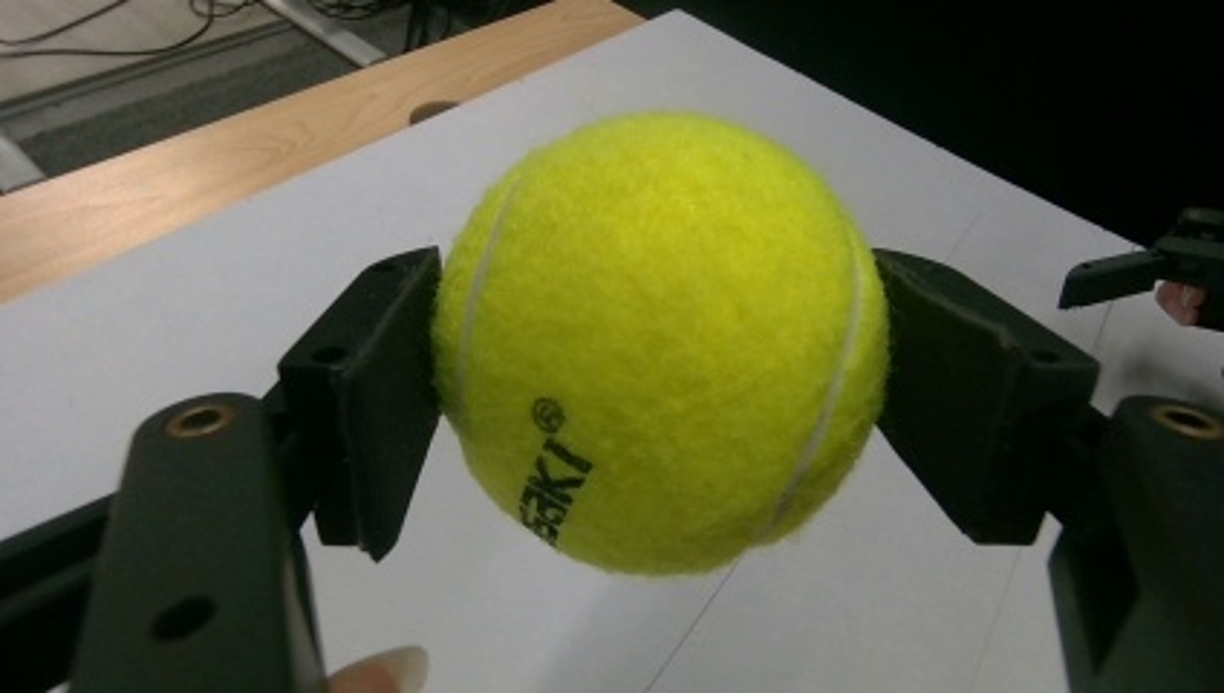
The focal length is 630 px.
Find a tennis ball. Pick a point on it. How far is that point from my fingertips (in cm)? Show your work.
Where the fingertips would meet: pixel (639, 319), depth: about 10.8 cm
Tennis ball: pixel (659, 324), depth: about 6.1 cm
Ahead = object depth - fingertip depth = 6.1 - 10.8 = -4.7 cm
Right of the fingertips: about 0.0 cm
Down from the fingertips: about 0.3 cm
Straight-line distance = sqrt(ahead^2 + right^2 + down^2) = sqrt((-4.7)^2 + 0.0^2 + 0.3^2) = 4.7 cm
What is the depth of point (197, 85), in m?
1.527
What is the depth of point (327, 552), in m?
0.222
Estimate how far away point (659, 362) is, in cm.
6.1
